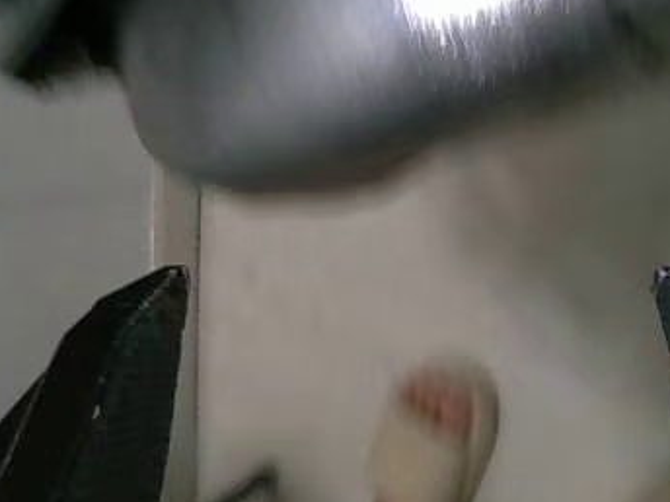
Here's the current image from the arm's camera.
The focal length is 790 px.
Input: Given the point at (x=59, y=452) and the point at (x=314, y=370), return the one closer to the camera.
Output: point at (x=59, y=452)
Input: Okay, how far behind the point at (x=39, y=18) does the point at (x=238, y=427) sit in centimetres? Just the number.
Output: 71.8
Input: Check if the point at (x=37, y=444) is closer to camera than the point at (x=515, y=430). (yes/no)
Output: yes
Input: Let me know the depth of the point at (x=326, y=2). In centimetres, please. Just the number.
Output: 16.5
